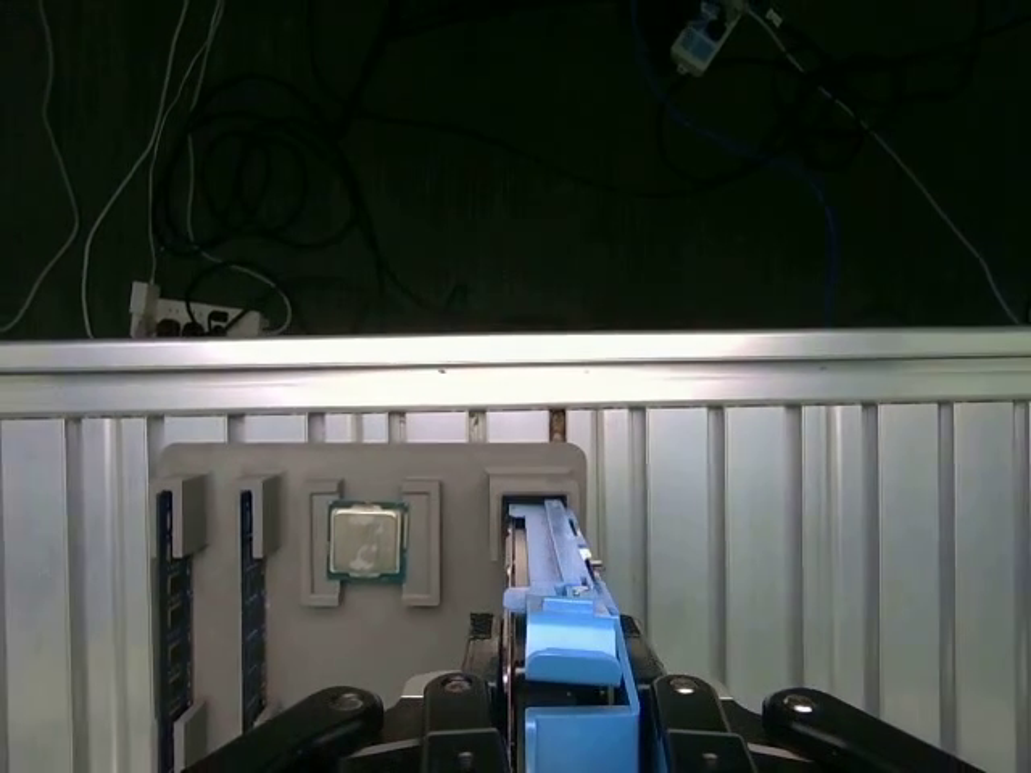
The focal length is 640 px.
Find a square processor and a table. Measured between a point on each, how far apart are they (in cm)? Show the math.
Square processor: at (366, 540), depth ≈ 29.6 cm
Table: at (806, 533), depth ≈ 32.4 cm
Offset across the image ≈ 21.8 cm
Depth offset = 32.4 - 29.6 = 2.8 cm
Distance = √(offset across the image² + depth offset²) = √(21.8² + 2.8²) = 22.0 cm
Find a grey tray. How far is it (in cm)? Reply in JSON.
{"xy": [459, 471], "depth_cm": 30.9}
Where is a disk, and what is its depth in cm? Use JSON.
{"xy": [551, 556], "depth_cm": 17.9}
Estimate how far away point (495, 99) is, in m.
1.15
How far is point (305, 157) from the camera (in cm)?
114.7
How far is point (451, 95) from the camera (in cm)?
114.9
